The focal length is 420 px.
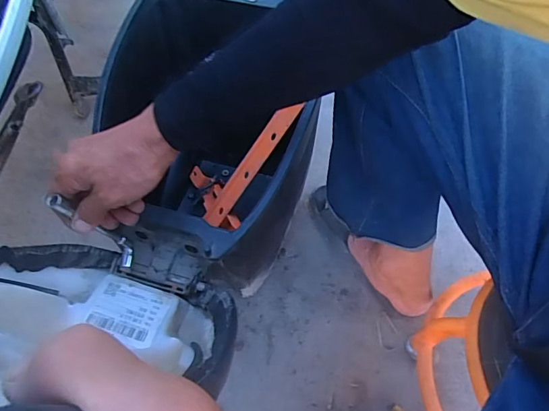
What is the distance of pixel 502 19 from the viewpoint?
0.293m

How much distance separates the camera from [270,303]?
2.262 ft

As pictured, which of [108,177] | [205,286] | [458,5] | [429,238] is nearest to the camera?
[458,5]

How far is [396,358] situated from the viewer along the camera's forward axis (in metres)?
0.655

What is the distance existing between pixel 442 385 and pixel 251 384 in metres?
0.292

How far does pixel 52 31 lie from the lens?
2.426 feet

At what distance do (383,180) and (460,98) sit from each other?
16.2 cm

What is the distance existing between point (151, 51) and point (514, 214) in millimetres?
471

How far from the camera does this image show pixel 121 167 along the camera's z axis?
36.6 centimetres

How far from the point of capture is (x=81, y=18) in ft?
3.180

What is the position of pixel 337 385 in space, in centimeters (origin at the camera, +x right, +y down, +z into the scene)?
(9.4, 26.8, 63.3)

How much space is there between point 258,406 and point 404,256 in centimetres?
30.0

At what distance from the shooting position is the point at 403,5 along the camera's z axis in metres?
0.305

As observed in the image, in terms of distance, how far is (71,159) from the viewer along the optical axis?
0.373 meters

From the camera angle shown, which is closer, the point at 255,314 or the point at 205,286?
the point at 205,286

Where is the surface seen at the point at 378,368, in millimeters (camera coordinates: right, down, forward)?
(158, 250, 648)

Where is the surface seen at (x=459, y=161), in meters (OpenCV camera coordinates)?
(0.178, -0.043, 0.408)

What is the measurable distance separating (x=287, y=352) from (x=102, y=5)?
894 mm

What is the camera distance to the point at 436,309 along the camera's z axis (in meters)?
0.603

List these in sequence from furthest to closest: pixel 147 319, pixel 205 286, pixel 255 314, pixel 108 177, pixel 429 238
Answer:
1. pixel 255 314
2. pixel 429 238
3. pixel 205 286
4. pixel 147 319
5. pixel 108 177

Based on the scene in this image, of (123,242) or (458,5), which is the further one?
(123,242)

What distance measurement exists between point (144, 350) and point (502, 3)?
418 millimetres

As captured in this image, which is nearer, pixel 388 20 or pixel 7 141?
pixel 388 20
